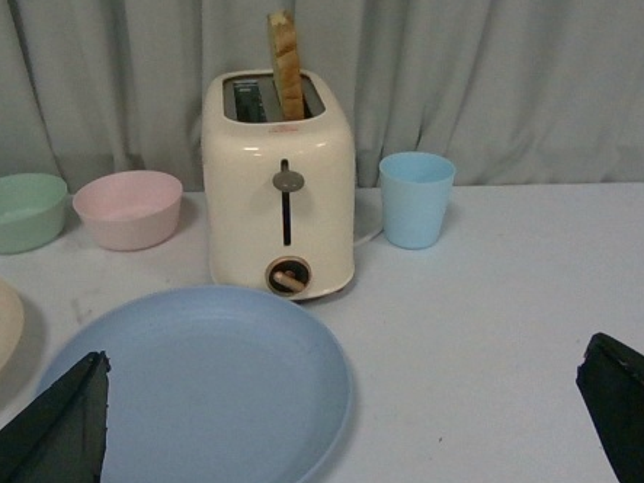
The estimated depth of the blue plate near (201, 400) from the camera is 427 millimetres.
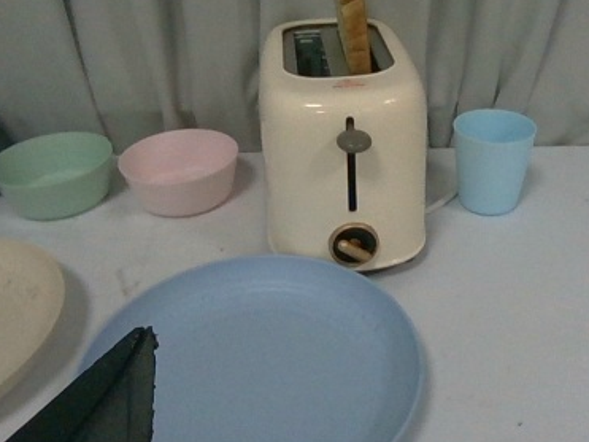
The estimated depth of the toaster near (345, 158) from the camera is 465 millimetres.
